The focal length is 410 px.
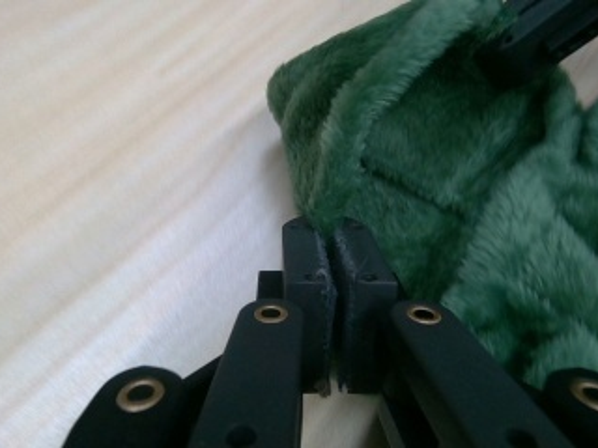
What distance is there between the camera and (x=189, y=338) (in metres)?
0.13

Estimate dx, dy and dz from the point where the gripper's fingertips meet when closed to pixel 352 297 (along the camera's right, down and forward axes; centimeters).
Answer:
(0.5, 0.7, -3.3)

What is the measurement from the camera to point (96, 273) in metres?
0.14

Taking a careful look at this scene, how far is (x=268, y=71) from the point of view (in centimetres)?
19.0

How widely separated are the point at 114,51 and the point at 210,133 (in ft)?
0.22

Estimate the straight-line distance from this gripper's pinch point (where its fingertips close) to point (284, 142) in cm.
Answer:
4.0

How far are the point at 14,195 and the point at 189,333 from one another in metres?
0.09

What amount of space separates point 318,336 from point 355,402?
0.06m

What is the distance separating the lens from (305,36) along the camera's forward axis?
0.20 metres

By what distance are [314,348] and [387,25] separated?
8.3cm

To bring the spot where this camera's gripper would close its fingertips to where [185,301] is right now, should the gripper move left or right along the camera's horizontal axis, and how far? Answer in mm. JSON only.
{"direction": "left", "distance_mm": 44}

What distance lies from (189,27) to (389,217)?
14.1 cm

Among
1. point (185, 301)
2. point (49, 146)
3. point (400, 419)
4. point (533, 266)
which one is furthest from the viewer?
point (49, 146)

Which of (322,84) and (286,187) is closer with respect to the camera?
(322,84)

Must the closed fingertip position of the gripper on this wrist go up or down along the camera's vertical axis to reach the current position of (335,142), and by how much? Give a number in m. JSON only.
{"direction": "up", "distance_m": 0.026}

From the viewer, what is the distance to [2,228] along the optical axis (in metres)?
0.14

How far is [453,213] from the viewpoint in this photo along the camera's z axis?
0.458 ft

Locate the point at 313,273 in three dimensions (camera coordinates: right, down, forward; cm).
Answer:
(0.3, 1.0, 8.3)

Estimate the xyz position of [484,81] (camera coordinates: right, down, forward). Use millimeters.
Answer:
(71, -54, 156)

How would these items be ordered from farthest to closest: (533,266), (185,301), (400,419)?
(185,301) → (533,266) → (400,419)

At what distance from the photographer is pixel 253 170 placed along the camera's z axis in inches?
6.41

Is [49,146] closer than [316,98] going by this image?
No

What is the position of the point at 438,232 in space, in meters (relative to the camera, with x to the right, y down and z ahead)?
(0.046, 0.003, 0.136)

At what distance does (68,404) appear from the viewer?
4.62 inches

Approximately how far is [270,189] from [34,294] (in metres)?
0.09

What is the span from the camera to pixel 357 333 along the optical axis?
8.2 cm
